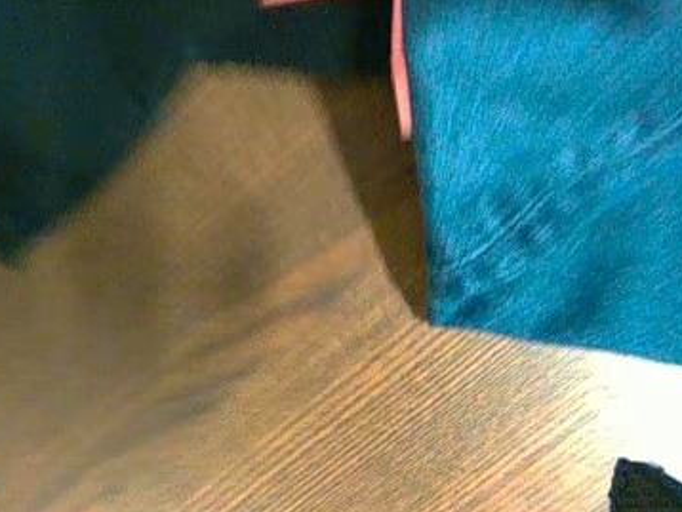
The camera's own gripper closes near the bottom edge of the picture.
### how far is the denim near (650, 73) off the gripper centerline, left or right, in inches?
3.6 right

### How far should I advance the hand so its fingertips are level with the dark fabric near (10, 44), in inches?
4.6

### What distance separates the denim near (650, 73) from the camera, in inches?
5.9

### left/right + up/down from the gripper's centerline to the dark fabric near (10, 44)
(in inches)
3.0 left and 2.3 up

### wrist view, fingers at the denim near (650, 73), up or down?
up

